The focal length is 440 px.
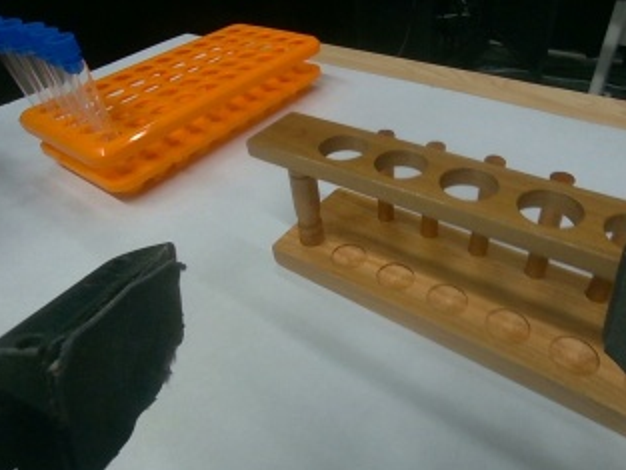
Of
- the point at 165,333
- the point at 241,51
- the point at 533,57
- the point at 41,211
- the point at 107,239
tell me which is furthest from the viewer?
the point at 533,57

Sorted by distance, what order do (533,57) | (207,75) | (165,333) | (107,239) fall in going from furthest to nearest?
(533,57), (207,75), (107,239), (165,333)

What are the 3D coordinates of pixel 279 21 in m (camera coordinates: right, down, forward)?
(-0.125, -0.815, 1.667)

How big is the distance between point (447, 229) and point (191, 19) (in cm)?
141.3

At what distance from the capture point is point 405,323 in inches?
8.60

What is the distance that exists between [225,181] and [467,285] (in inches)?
8.04

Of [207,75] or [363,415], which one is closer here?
[363,415]

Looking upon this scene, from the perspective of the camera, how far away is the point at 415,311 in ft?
0.688

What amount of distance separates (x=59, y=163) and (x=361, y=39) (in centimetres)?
142.6

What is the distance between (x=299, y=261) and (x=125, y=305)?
0.181 m

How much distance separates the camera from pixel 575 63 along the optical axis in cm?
182.9

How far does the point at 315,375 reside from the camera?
0.209m

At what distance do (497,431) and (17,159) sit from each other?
0.442 metres

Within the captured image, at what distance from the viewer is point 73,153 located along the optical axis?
1.047ft

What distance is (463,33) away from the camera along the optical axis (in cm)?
177.5

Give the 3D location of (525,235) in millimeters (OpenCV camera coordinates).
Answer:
(72, 0, 143)

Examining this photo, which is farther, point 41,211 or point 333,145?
point 41,211

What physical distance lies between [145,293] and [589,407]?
18.2cm

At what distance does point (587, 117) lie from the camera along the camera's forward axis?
38.6 cm

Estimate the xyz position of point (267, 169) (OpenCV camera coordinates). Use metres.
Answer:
(-0.035, -0.052, 0.348)

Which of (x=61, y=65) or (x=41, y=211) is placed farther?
(x=41, y=211)

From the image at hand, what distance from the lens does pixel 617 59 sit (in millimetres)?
1724

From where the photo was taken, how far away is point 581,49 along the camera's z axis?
182.7cm
